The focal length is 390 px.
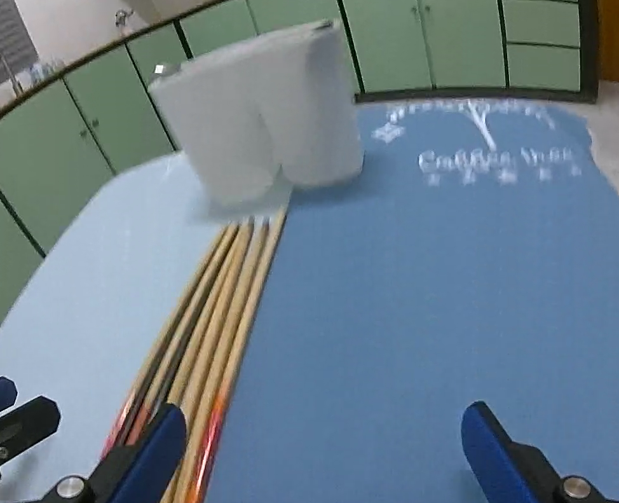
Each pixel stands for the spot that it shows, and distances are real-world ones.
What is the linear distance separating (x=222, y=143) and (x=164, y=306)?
0.134m

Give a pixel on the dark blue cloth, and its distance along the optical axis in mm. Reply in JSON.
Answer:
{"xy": [450, 303], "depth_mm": 187}

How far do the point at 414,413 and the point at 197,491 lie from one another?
0.100 metres

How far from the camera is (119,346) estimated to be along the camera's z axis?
0.765ft

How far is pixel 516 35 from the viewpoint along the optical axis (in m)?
1.393

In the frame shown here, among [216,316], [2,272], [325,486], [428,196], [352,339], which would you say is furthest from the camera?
[2,272]

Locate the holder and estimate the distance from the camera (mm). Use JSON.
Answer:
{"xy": [266, 119], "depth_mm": 286}

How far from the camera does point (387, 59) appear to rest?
1.725 m

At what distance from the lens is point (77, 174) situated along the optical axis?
55.37 inches

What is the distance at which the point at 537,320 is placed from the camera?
0.163 meters

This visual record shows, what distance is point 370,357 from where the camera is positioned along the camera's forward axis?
17.6 cm

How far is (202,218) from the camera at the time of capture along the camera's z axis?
32.7 cm

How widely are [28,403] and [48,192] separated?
59.58 inches

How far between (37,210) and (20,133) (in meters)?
0.322

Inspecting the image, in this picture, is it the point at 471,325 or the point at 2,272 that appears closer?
the point at 471,325

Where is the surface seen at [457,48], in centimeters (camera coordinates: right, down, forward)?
(66.9, -97.3, 155.6)

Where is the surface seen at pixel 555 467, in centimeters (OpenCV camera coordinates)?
(9.5, 7.9, 11.0)

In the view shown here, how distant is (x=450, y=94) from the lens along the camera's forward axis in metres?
1.732
